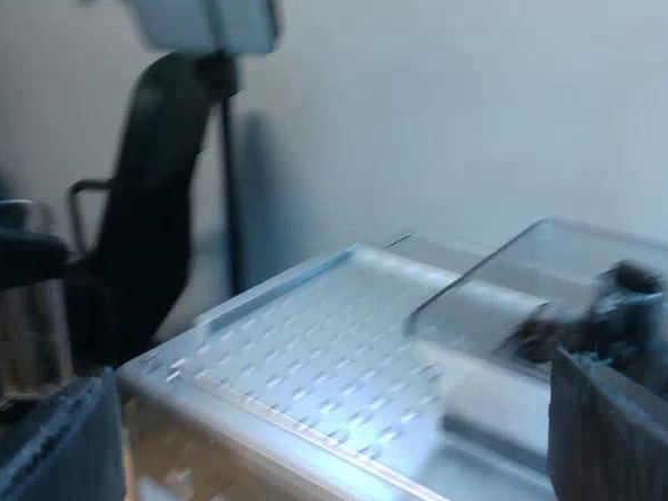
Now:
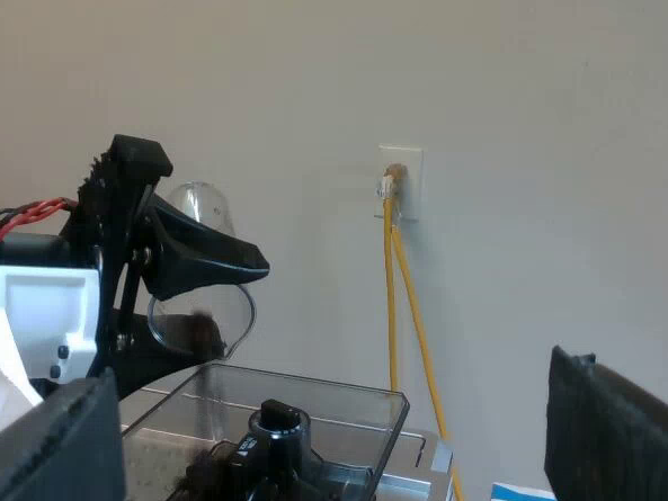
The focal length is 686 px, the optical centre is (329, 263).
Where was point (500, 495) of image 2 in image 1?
out of view
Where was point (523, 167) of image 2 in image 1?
out of view
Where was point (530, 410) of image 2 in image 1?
out of view
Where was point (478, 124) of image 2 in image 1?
out of view
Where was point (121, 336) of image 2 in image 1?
moved
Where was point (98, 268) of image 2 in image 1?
moved
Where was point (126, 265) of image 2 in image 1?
moved
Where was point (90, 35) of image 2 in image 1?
out of view
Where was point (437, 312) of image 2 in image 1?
out of view
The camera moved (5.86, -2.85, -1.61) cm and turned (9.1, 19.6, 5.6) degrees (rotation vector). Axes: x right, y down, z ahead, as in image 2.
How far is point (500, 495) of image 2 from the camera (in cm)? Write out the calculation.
Same point in image 1: out of view, so can't triangulate
Depth ≈ 85.7 cm
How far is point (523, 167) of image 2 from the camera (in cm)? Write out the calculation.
Same point in image 1: out of view, so can't triangulate
Depth ≈ 105.2 cm
